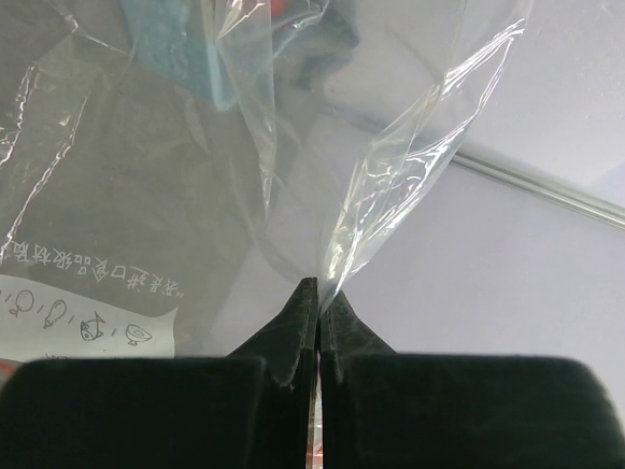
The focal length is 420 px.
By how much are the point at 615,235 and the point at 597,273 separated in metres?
0.100

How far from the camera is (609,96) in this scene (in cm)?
63.0

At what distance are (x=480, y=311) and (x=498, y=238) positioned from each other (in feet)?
0.534

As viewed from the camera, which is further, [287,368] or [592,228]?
[592,228]

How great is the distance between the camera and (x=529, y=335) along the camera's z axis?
826mm

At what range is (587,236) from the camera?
87.7 cm

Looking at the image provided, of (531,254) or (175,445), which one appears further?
(531,254)

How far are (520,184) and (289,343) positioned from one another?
0.948 meters

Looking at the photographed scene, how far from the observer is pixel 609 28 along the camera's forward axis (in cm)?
53.5

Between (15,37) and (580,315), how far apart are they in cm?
96.9

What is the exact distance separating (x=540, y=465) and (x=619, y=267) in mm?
1040

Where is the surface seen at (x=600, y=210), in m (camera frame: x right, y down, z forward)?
(0.622, -0.053, 0.887)

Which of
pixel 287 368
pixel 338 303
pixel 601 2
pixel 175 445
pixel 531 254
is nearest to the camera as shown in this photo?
pixel 175 445

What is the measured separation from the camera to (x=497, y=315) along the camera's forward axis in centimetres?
83.9

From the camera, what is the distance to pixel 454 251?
2.881 ft

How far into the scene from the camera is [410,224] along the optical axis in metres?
0.899

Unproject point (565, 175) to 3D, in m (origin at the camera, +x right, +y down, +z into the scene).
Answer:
(0.522, -0.121, 0.853)

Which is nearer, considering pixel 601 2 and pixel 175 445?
pixel 175 445

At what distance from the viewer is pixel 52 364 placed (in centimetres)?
3.5

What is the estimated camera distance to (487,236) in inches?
34.80

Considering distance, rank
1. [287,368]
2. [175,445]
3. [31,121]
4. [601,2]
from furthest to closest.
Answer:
[601,2]
[31,121]
[287,368]
[175,445]

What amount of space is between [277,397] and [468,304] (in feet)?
2.864

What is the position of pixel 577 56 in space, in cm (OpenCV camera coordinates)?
(37.9, -25.5, 59.1)
